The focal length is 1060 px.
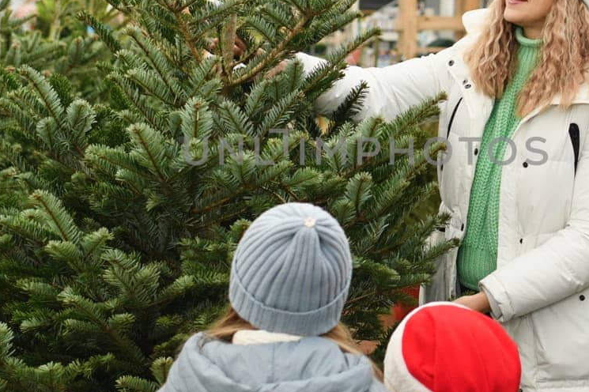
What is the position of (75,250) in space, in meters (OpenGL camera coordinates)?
(-0.42, -0.10, -2.07)

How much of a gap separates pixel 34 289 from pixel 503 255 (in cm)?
96

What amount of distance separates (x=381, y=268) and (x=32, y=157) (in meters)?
0.97

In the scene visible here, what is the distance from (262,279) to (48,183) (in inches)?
37.1

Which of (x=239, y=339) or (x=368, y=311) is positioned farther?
(x=368, y=311)

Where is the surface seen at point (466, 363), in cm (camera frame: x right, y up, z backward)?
(28, -27, -172)

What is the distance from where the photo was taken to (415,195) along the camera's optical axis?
2.52 m

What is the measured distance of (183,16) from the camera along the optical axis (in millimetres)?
2327

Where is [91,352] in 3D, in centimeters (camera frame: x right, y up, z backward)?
(-43, -33, -233)

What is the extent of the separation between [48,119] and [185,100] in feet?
0.95

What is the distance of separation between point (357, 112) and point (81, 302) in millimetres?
826

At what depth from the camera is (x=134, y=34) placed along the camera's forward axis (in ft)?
7.60

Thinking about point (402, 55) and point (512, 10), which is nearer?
point (512, 10)

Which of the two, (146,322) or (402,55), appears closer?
(146,322)

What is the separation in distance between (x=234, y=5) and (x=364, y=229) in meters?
0.57

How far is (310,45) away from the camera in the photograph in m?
2.57

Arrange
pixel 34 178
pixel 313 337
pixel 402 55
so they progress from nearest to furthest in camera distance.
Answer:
pixel 313 337 < pixel 34 178 < pixel 402 55

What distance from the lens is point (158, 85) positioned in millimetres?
2316

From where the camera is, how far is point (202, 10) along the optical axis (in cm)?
235

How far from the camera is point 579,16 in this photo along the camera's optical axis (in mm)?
2273

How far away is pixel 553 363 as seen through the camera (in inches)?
85.5

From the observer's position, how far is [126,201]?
2.32 meters

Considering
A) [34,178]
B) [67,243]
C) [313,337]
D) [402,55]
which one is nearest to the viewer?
[313,337]
